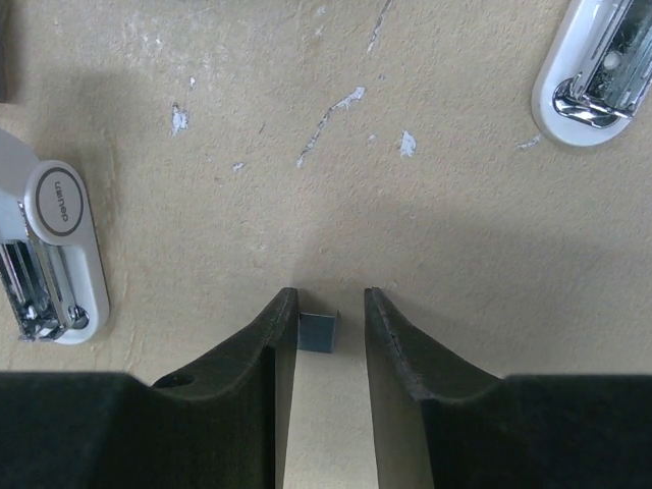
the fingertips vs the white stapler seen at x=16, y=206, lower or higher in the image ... Lower.
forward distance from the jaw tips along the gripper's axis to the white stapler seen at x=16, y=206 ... 0.8cm.
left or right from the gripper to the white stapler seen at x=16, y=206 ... Left.
